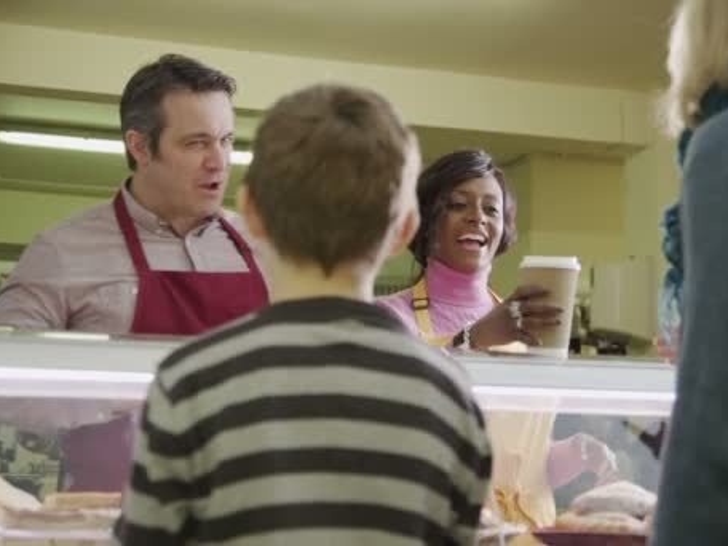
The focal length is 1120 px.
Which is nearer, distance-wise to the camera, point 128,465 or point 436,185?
point 128,465

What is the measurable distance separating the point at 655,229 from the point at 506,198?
4.84 metres

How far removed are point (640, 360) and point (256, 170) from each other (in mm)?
799

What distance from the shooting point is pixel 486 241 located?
8.61 ft

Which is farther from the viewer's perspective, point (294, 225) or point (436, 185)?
point (436, 185)

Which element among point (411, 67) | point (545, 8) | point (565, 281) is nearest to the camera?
point (565, 281)

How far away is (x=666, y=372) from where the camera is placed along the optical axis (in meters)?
1.63

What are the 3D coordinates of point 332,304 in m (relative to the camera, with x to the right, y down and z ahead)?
(-0.03, 0.03, 1.05)

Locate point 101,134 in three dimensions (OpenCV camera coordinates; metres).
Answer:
(-1.77, -0.93, 7.59)

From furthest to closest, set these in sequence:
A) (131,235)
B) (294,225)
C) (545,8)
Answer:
(545,8)
(131,235)
(294,225)

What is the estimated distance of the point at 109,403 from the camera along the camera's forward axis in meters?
1.49

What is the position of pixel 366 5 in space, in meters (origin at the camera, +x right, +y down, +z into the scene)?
(0.01, -1.36, 5.68)

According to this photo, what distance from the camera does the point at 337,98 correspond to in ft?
3.50

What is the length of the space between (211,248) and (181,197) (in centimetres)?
13

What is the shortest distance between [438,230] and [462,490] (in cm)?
161

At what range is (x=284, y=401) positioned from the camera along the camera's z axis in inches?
39.8

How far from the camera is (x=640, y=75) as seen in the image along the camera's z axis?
676cm

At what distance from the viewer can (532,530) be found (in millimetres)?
1603

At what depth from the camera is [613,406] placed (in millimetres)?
1680

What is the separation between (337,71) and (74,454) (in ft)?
17.2

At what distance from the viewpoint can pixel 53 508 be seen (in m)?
1.49

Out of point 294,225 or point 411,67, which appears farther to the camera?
point 411,67

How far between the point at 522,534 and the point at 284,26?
476 cm
